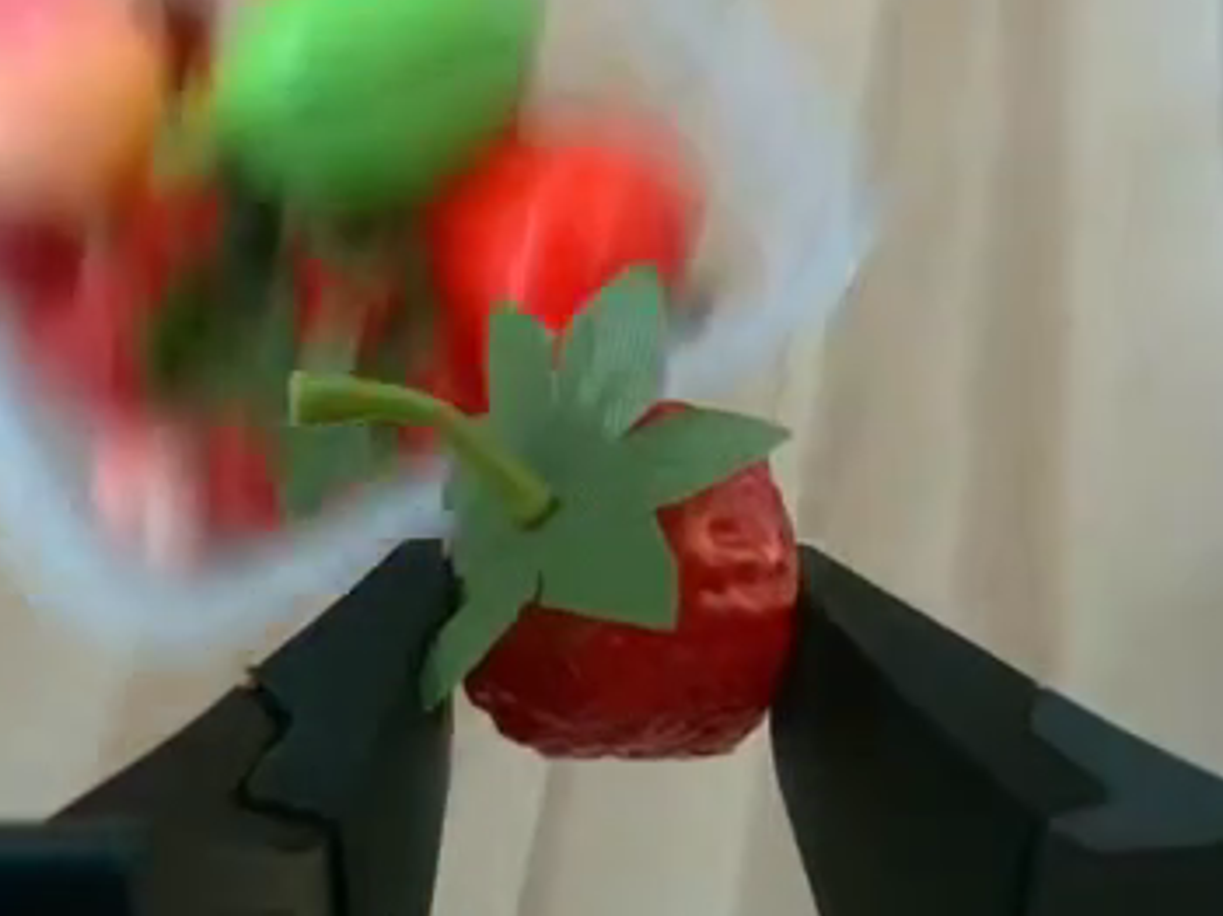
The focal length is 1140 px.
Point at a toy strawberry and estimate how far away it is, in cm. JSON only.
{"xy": [623, 557], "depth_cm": 8.8}
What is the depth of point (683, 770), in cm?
24.0
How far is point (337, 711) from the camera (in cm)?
7.1
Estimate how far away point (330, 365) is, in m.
0.21
